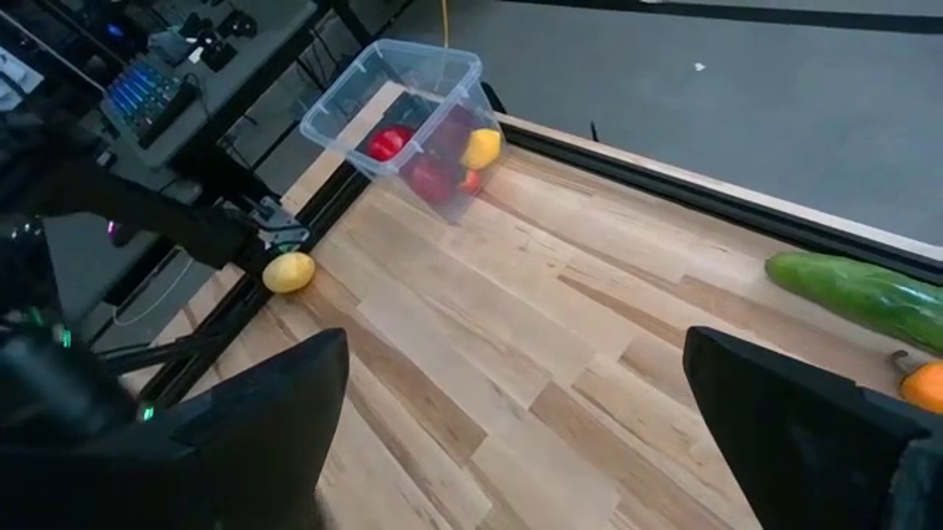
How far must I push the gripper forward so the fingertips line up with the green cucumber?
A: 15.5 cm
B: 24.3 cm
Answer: B
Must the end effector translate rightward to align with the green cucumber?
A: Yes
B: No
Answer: A
